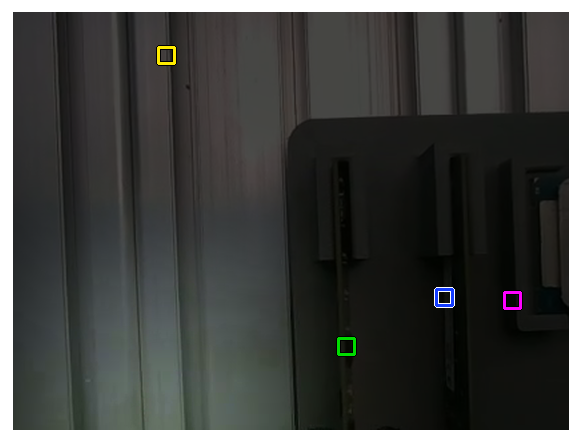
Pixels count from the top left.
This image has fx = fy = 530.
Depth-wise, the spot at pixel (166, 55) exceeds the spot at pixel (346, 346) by 30 mm.
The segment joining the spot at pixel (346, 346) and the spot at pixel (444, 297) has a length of 39 mm.
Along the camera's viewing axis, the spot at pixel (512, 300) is 170 mm out.
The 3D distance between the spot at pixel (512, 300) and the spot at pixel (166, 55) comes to 150 mm.
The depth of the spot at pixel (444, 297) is 177 mm.
